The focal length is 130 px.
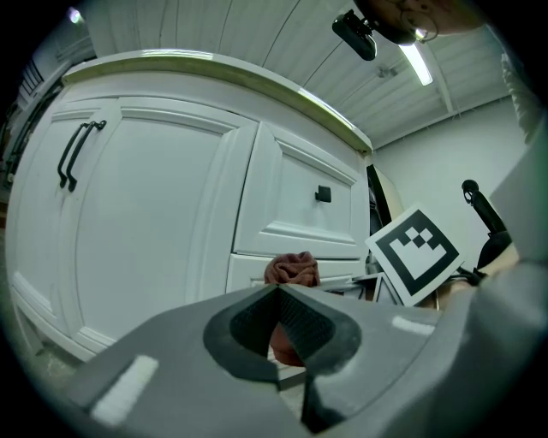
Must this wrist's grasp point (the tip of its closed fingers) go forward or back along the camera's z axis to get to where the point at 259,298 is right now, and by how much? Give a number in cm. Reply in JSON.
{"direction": "back", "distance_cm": 2.6}

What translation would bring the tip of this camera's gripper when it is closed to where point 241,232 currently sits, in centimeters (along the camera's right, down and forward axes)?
(-5.1, -3.6, 5.6)

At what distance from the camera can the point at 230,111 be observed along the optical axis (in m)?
0.180

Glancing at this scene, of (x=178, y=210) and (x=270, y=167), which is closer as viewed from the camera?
(x=178, y=210)

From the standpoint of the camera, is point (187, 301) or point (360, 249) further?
point (360, 249)

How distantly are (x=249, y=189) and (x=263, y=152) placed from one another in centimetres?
6.8

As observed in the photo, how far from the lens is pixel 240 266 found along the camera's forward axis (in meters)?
0.158

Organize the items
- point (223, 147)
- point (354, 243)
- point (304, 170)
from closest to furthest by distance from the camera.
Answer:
point (223, 147) → point (304, 170) → point (354, 243)

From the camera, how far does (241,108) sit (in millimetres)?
189

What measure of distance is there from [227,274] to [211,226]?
6.5cm

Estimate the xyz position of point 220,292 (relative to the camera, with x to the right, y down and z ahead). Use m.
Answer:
(-0.069, 0.096, 0.146)

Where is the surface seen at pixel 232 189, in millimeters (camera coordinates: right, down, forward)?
(-57, -41, 169)

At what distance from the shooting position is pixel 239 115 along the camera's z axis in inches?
7.26

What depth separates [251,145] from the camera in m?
0.187

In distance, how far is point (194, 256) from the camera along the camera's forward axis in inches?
5.58

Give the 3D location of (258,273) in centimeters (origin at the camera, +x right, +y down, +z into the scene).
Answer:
(-2.2, 7.4, 16.7)

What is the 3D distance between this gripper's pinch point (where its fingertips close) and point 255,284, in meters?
0.072

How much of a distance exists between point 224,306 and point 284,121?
0.305 metres

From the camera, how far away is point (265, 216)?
183mm

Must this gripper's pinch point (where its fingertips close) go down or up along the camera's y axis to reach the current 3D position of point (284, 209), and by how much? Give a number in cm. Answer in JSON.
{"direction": "up", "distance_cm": 6.9}

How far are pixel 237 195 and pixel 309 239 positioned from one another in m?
0.135

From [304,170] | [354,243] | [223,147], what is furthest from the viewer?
[354,243]

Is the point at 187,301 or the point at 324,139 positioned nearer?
the point at 187,301

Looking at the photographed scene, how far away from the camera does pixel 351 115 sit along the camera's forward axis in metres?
1.798

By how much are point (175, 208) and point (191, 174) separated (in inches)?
1.98

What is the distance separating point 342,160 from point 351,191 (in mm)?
82

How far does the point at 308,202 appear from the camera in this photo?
225mm
